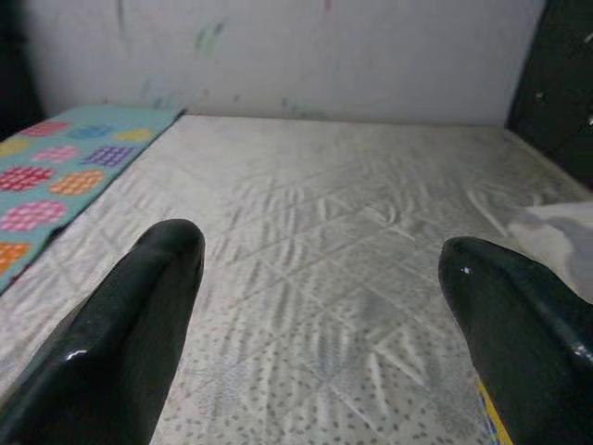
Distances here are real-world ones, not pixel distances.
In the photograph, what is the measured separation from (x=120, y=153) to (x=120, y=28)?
1.833 feet

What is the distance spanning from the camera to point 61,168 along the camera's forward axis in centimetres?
103.7

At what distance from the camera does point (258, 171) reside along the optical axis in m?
1.058

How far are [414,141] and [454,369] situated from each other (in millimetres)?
914

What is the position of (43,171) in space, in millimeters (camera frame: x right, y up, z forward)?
(-690, 138, 1013)

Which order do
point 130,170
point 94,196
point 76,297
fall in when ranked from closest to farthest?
point 76,297, point 94,196, point 130,170

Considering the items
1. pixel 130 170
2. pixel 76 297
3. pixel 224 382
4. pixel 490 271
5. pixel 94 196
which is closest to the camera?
pixel 490 271

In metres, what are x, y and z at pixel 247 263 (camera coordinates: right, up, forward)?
(-0.098, -0.076, 0.712)

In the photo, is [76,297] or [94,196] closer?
[76,297]

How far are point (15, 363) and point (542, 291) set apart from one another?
657 millimetres

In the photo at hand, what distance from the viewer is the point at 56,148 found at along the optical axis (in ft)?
3.751

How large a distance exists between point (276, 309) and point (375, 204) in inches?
16.51

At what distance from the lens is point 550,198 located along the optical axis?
0.974 metres

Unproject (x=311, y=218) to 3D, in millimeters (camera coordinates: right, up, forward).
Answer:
(26, 11, 855)

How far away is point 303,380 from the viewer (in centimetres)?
50.9

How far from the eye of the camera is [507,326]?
73mm

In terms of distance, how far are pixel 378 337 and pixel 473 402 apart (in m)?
0.147

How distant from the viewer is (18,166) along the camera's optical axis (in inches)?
40.98

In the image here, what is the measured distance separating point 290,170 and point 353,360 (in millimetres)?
641

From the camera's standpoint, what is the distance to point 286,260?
0.724m

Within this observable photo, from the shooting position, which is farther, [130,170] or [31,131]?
[31,131]

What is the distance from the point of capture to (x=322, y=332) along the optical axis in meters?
0.578

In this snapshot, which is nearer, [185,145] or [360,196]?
[360,196]
